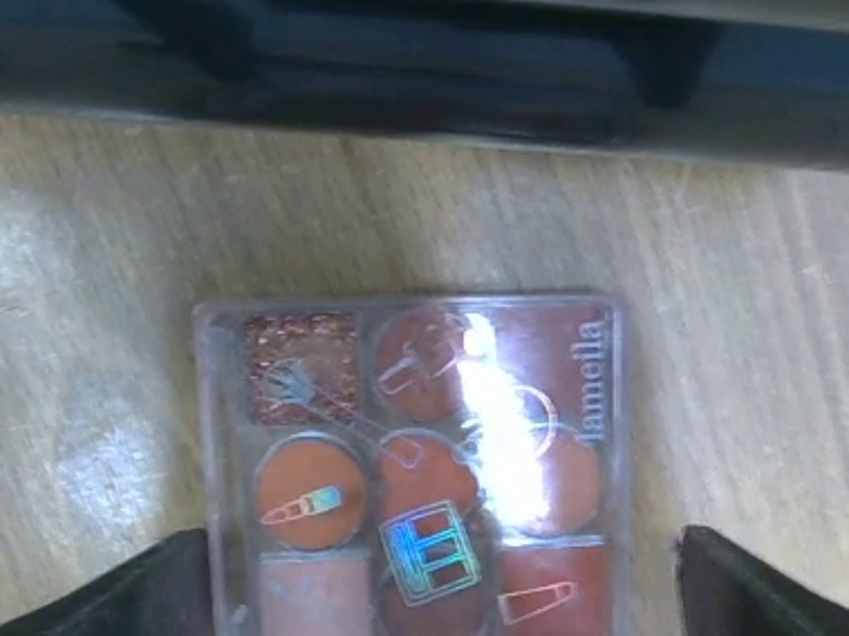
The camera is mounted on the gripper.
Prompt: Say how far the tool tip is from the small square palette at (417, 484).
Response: Estimated at 13 mm.

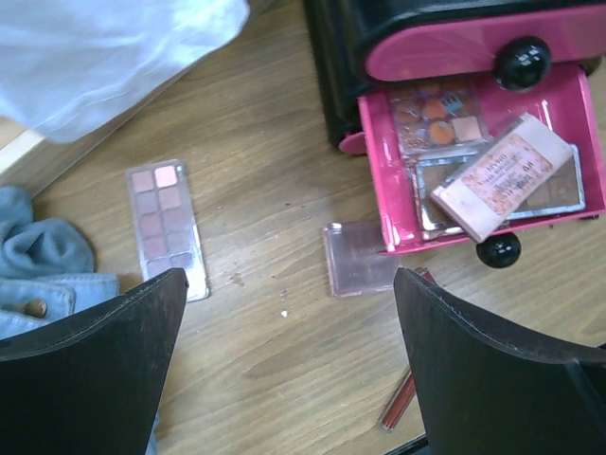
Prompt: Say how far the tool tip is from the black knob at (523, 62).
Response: Estimated at 183 mm.

